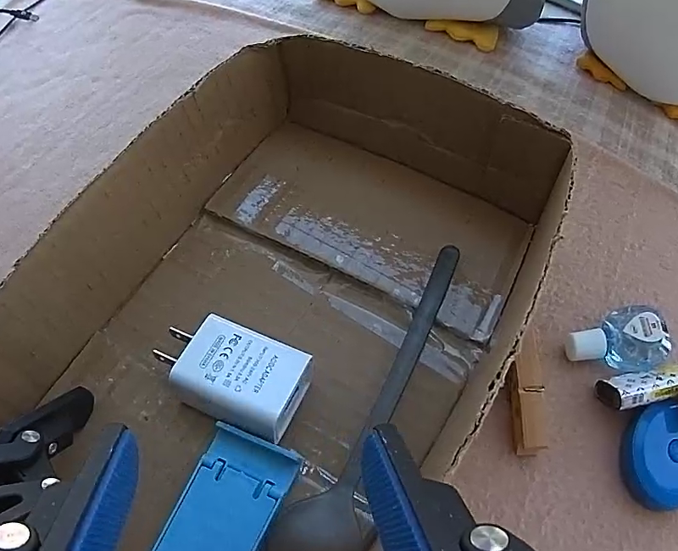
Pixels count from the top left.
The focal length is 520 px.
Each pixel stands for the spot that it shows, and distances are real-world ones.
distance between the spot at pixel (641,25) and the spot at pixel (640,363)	23.3 cm
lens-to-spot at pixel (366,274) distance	24.0 cm
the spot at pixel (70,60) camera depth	35.7 cm
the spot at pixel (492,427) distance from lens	20.8 cm
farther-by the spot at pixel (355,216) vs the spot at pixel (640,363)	4.6 cm
